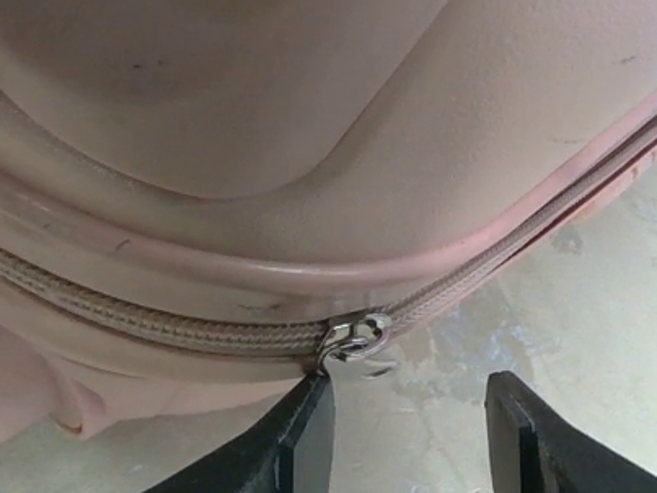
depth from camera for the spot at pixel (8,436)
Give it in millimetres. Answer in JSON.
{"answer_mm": 194}
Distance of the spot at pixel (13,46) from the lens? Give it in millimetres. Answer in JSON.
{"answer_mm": 88}
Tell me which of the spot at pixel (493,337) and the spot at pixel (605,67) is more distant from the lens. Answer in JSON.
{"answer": "spot at pixel (493,337)"}
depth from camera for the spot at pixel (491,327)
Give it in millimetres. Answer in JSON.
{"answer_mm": 301}
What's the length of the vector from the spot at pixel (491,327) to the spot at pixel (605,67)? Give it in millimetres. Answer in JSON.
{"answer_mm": 224}
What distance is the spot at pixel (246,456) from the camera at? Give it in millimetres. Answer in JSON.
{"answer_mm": 96}
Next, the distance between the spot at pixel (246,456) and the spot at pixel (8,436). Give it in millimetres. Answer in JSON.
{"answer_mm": 123}
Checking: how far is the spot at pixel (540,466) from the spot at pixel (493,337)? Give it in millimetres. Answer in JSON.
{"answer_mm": 215}
